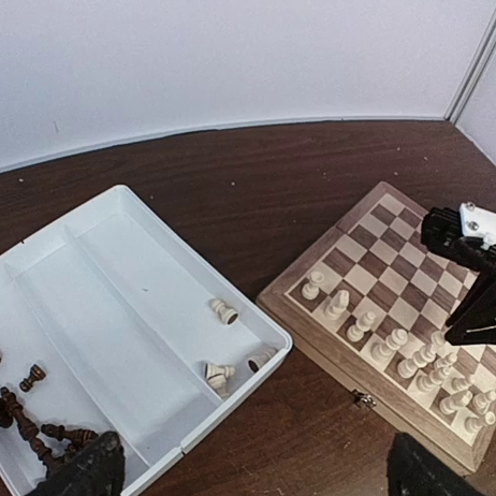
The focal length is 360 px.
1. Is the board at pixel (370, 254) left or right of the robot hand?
right
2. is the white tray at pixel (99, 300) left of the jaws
yes
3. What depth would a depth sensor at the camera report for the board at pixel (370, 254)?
~40.9 cm
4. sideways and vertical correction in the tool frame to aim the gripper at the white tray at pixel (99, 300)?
left by 16.3 cm, then down by 8.8 cm
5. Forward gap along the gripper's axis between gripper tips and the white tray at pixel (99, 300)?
~24.1 cm
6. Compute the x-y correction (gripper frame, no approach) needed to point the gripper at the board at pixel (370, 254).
right by 13.3 cm, then down by 6.8 cm
